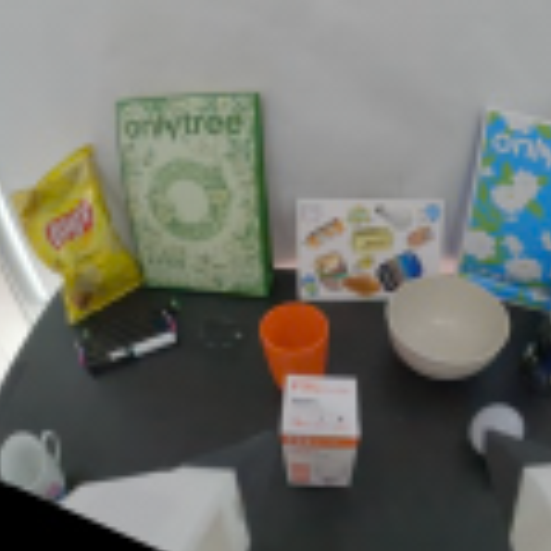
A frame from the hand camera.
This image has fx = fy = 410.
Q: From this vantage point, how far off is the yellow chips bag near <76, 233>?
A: It's 55.3 centimeters away.
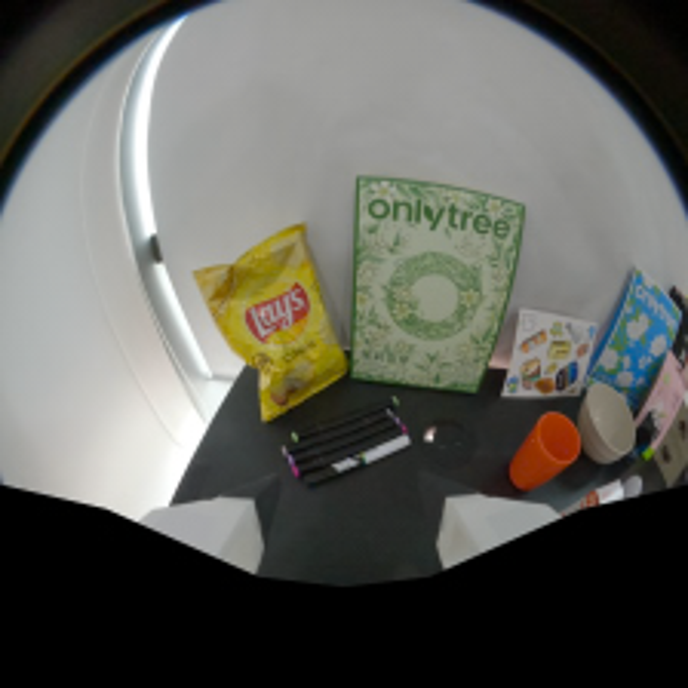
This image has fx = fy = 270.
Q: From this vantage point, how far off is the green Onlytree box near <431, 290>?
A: It's 31.5 centimeters away.
